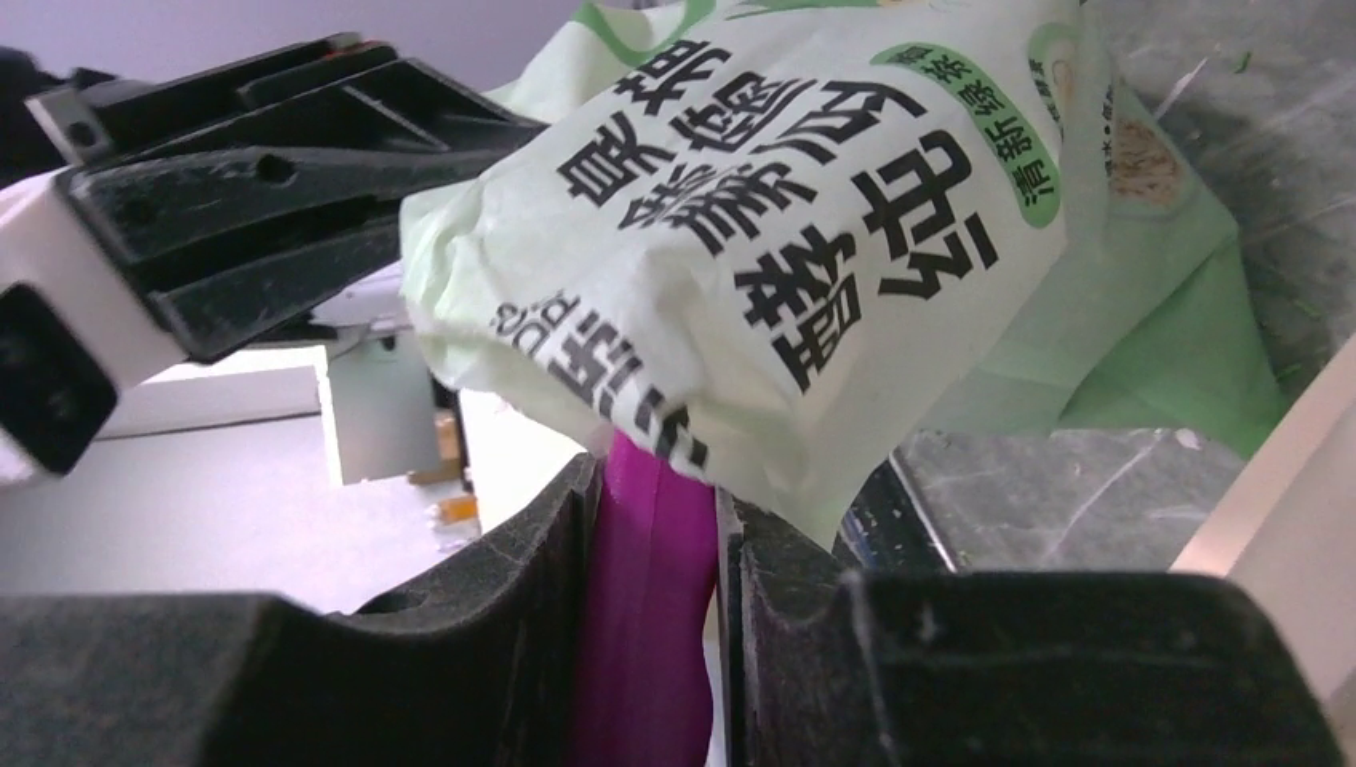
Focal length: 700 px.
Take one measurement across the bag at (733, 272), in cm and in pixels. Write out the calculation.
Actual size ~ 22.8 cm
Endpoints: (405, 272), (1240, 272)
Apparent size = 1240 - 405 = 835 px
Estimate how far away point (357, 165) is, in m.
0.186
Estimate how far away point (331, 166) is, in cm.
18.5
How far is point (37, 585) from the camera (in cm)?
275.3
